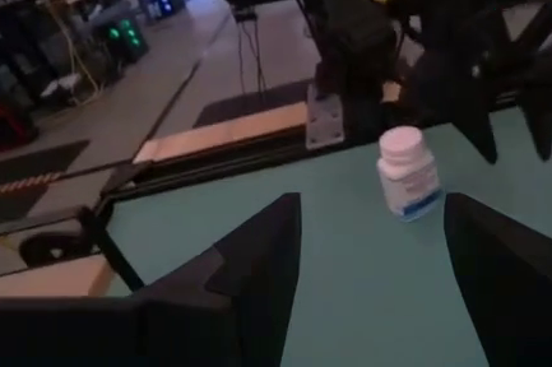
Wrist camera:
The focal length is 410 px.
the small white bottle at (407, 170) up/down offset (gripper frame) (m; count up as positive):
-0.097
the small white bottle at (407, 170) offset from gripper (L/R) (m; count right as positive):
+0.054
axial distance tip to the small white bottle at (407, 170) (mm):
249
